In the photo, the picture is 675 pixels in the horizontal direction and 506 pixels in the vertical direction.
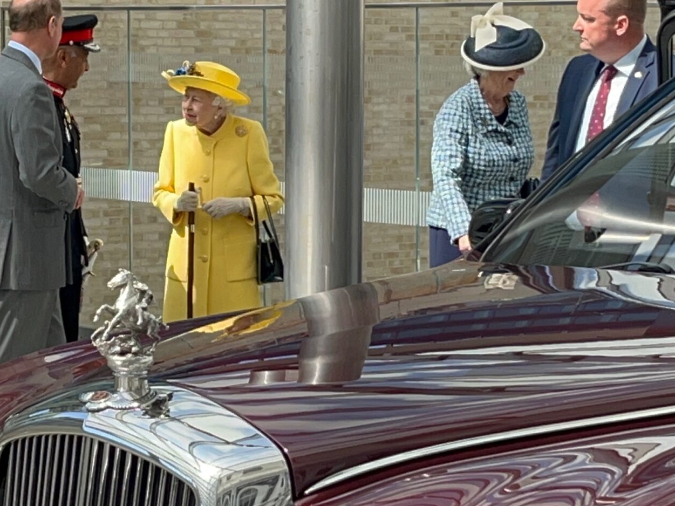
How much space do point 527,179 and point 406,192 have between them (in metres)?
4.02

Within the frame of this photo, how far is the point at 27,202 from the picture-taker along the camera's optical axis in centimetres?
746

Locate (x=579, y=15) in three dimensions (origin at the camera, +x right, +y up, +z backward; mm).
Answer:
(951, 935, -7370)

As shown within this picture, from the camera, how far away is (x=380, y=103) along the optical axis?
12.2 meters

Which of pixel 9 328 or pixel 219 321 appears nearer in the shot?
pixel 219 321

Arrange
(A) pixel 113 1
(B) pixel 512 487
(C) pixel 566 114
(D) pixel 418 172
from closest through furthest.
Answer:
(B) pixel 512 487 < (C) pixel 566 114 < (D) pixel 418 172 < (A) pixel 113 1

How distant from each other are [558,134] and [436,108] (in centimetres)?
441

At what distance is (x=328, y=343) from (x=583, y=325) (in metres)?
0.48

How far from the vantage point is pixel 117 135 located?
13589 mm

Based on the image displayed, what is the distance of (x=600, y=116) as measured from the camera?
7.30 m

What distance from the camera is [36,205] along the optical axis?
24.6 ft

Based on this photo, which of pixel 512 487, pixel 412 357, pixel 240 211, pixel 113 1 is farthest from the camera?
pixel 113 1

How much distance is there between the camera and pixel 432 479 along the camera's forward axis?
2850 millimetres

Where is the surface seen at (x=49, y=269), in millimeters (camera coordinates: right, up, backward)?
(-1174, -67, -7531)

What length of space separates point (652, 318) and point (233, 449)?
981 mm

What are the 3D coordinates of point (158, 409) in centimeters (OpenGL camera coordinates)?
(-30, -27, -316)

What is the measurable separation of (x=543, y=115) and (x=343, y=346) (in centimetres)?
795

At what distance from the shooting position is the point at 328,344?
3.54 meters

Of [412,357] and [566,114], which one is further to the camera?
[566,114]

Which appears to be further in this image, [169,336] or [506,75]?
[506,75]

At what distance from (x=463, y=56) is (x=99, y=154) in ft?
20.7

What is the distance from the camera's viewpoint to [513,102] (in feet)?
26.7

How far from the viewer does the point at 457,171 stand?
26.0 ft
